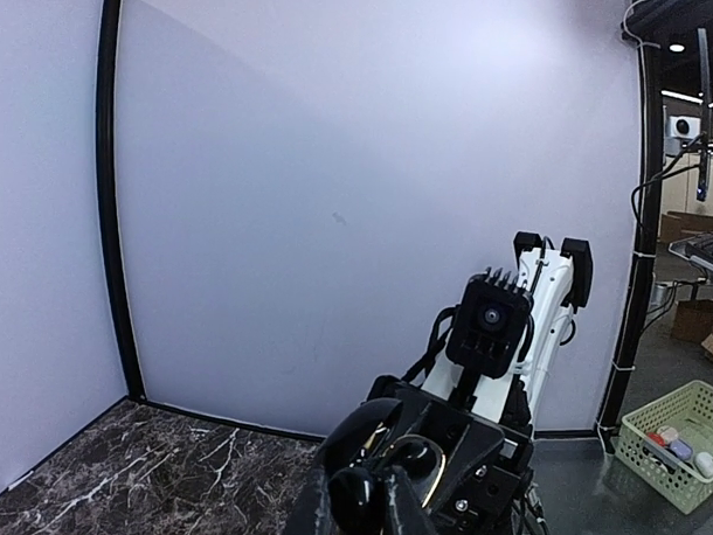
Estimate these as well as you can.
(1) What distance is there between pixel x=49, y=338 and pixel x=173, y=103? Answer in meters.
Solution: About 0.507 m
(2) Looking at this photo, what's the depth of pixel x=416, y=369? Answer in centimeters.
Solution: About 25.5 cm
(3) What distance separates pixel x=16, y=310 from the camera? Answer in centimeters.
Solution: About 52.1 cm
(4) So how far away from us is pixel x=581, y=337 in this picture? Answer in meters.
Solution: About 0.615 m
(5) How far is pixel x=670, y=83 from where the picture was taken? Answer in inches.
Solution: About 18.4 in
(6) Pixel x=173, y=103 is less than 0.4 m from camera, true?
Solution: No
